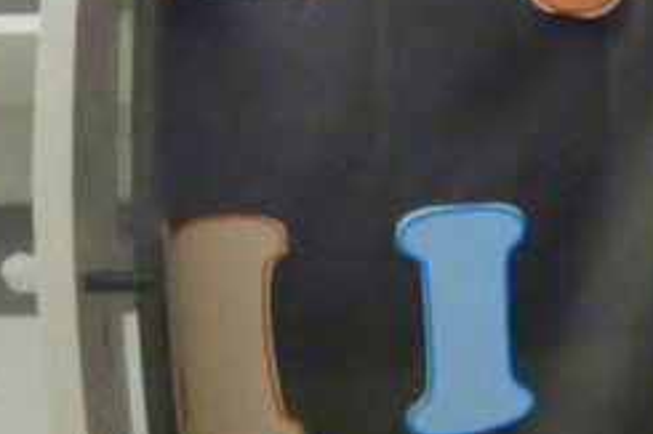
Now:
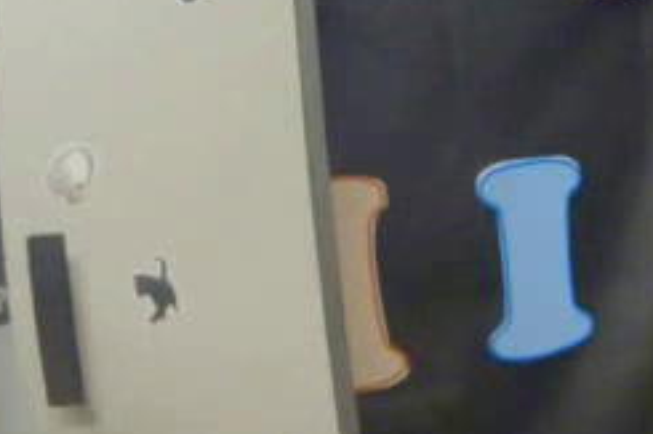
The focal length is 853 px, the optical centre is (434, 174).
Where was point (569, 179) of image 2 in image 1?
[509, 231]
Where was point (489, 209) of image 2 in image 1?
[411, 261]
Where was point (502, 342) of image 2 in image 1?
[422, 417]
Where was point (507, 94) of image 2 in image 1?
[440, 129]
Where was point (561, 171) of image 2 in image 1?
[500, 221]
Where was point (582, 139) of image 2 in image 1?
[528, 186]
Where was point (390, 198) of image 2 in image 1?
[291, 243]
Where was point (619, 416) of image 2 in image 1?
out of view
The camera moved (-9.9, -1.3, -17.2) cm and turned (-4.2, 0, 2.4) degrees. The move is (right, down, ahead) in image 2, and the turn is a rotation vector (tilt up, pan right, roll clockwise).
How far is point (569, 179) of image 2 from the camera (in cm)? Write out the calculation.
Match in image 1: (509, 231)
Lens distortion: too large to triangulate
Depth by eye ≈ 120.3 cm
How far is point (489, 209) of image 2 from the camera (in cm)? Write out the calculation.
Match in image 1: (411, 261)
Lens distortion: too large to triangulate
Depth by eye ≈ 116.5 cm
